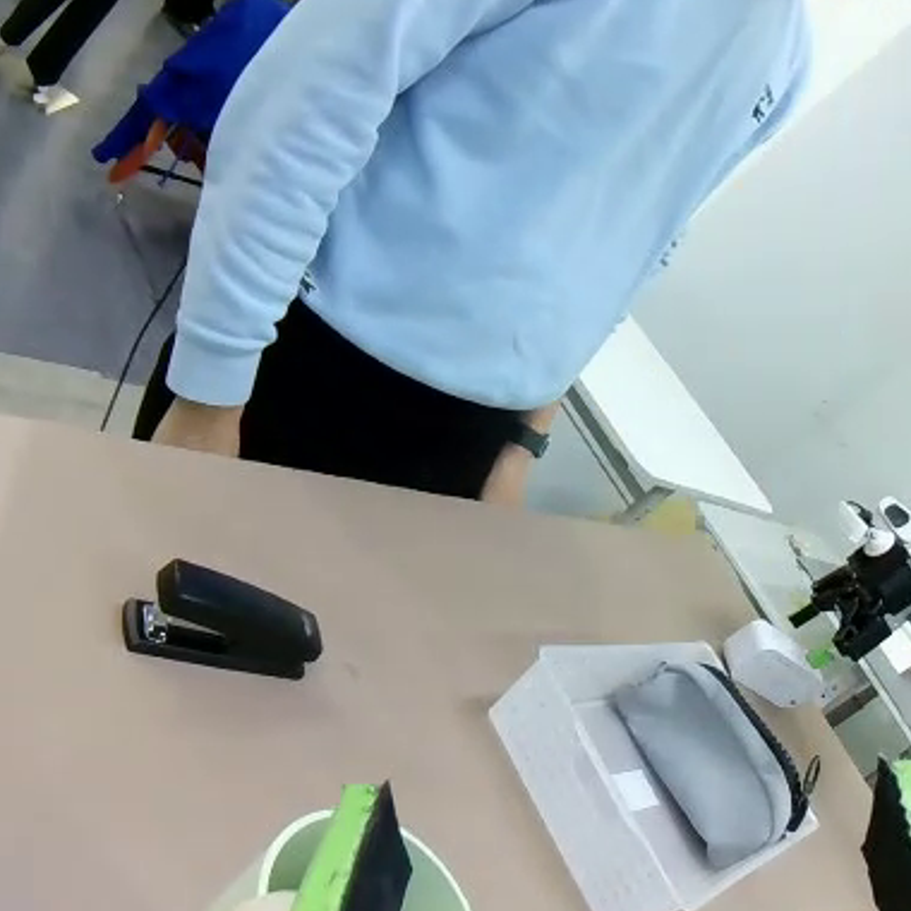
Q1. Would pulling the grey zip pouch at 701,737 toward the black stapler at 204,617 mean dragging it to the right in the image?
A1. no

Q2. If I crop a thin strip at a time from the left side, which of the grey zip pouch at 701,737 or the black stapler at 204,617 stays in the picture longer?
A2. the grey zip pouch

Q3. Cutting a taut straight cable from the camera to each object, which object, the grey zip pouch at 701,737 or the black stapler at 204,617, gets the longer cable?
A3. the grey zip pouch

